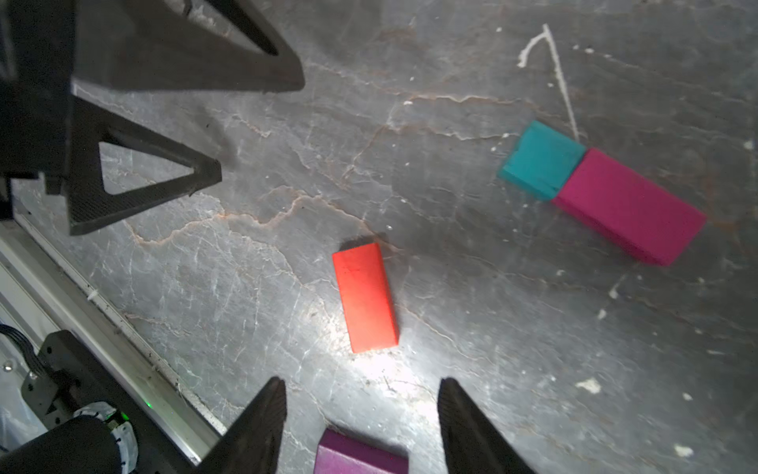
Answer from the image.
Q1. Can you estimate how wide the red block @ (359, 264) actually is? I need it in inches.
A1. approx. 1.2in

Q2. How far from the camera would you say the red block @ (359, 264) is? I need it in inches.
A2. approx. 6.5in

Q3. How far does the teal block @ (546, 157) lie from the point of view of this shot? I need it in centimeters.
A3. approx. 14.4cm

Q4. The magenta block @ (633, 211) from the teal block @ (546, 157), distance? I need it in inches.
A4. approx. 1.9in

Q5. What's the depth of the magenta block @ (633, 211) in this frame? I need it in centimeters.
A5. approx. 13.6cm

